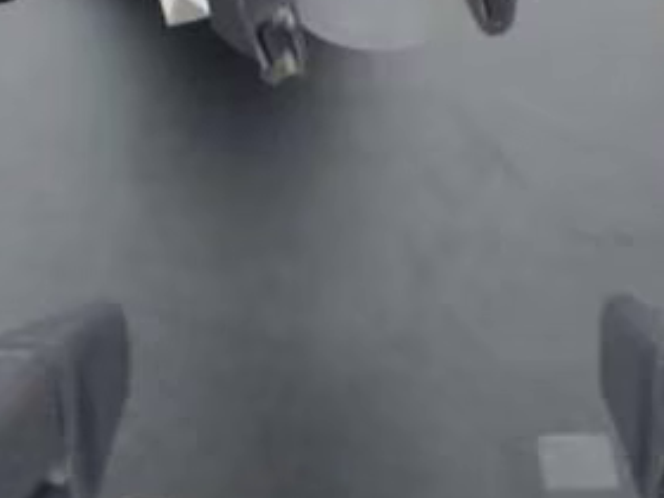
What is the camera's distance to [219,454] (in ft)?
1.253

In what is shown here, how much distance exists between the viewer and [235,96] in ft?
1.653

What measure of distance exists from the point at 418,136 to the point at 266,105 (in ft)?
0.171

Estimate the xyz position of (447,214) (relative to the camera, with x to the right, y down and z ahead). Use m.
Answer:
(0.035, -0.010, 0.454)

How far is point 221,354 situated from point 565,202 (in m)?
0.120

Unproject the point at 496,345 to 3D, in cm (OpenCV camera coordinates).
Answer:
(4.5, 2.6, 41.1)

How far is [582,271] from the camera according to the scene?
434mm

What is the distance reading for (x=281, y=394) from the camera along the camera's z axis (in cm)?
39.8

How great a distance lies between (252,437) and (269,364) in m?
0.027

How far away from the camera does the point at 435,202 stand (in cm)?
45.9

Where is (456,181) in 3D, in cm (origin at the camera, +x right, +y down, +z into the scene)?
(3.8, -2.1, 46.7)

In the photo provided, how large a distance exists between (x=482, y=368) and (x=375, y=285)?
4.4 cm

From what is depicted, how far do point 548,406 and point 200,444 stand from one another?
9.1 centimetres

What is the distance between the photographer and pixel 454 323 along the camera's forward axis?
0.417 m

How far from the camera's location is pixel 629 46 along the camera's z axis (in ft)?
1.719

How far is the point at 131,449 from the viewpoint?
1.256 ft

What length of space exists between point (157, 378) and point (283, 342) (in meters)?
0.035

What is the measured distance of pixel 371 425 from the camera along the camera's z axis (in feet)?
1.275
